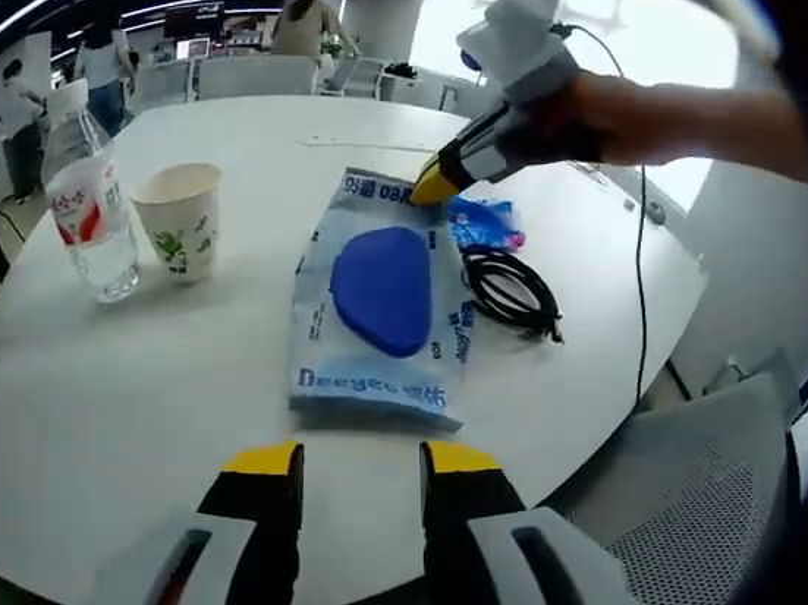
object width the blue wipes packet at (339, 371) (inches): 5
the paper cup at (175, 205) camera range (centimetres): 17
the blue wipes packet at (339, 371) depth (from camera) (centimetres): 19
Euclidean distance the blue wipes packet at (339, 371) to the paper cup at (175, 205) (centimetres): 15
